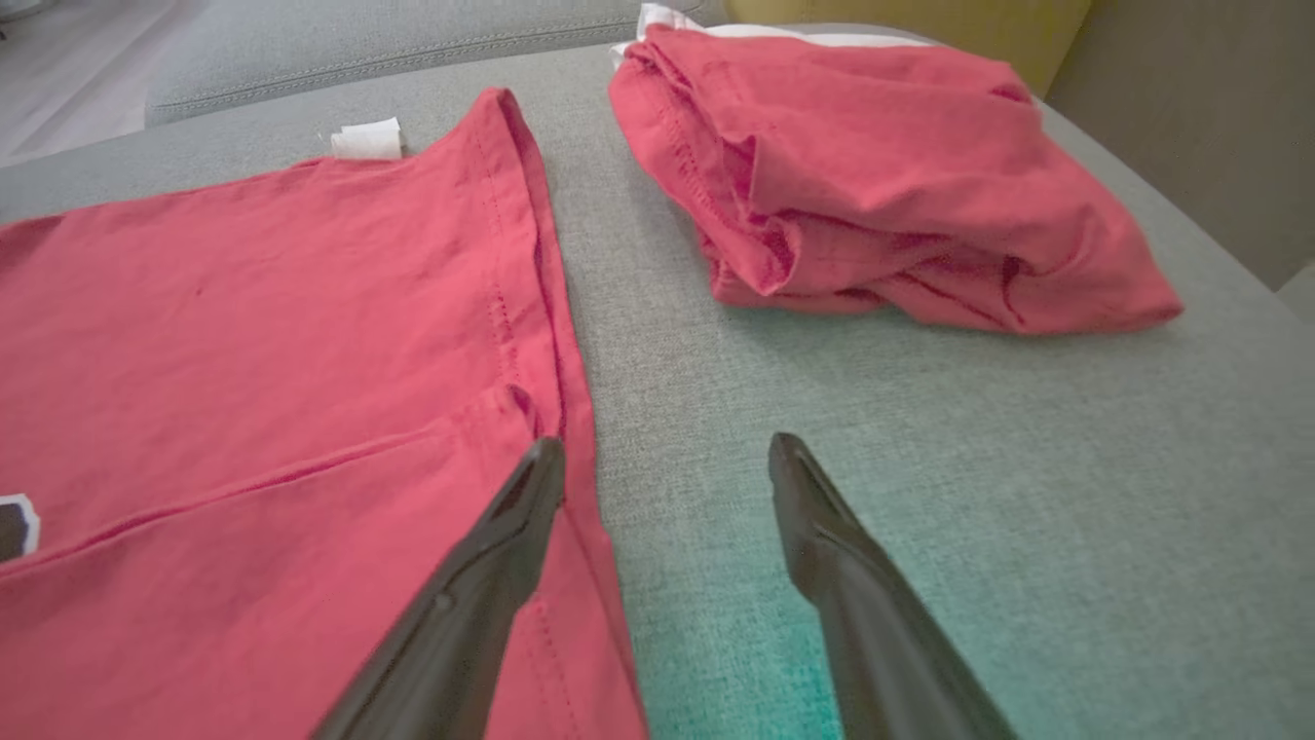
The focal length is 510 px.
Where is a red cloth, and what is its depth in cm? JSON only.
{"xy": [860, 165], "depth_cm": 13.3}
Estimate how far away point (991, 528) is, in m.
0.122
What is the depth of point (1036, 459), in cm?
13.2
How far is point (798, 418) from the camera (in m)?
0.138
